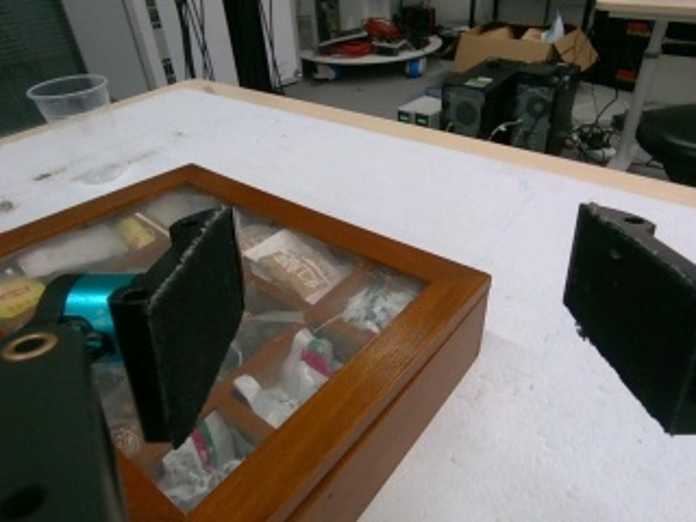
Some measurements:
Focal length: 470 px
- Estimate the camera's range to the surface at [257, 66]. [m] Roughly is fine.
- It's about 1.46 m away.
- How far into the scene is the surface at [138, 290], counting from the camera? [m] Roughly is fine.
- Estimated at 0.08 m.
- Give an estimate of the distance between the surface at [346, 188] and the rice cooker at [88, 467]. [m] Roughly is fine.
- This image doesn't seem to have a rice cooker in it.
